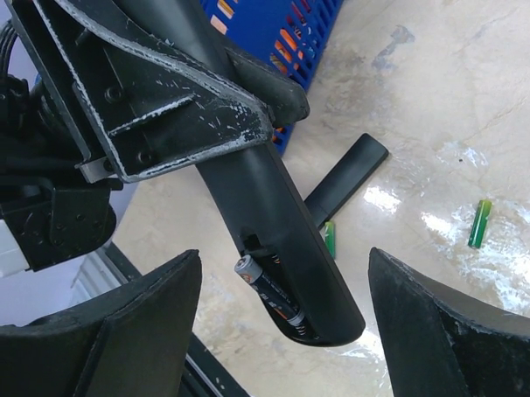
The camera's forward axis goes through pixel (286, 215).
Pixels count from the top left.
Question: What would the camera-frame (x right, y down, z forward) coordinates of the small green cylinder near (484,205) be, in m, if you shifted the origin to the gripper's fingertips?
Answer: (0.177, -0.026, 0.153)

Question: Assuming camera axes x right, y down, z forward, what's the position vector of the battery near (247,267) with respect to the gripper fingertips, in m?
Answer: (-0.016, 0.005, 0.001)

